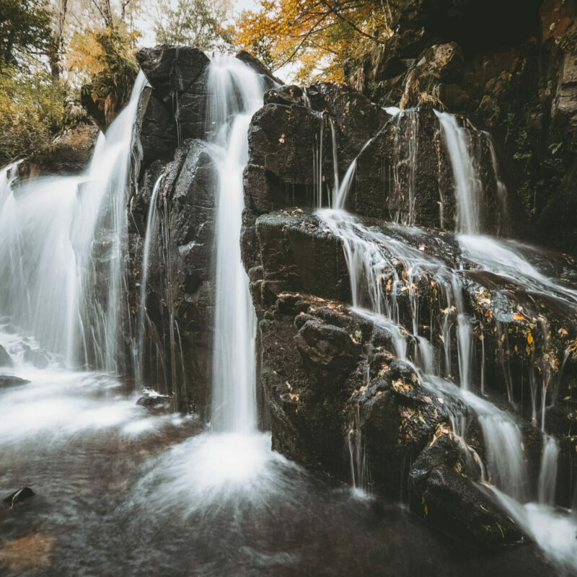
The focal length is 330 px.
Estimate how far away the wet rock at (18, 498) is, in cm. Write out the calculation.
Edges: (3, 504), (32, 489)
Actual span ≈ 37.1 cm
Span in the image = √((32 − 3)² + (504 − 489)²) = 33 px
Depth = focal length × actual span ÷ span in the image = 330 × 37.1 ÷ 33 = 371.0 cm
